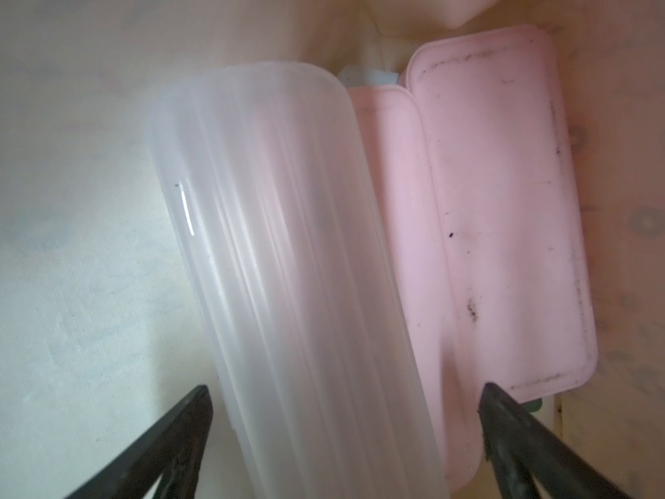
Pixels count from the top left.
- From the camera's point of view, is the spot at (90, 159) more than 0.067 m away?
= yep
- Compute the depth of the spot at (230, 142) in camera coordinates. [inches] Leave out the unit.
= 3.5
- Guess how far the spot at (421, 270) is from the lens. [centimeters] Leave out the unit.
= 15.0
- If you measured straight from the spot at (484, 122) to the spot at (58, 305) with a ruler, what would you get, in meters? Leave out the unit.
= 0.211
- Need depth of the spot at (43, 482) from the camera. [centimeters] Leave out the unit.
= 10.1
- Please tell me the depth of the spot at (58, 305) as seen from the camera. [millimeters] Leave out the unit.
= 102
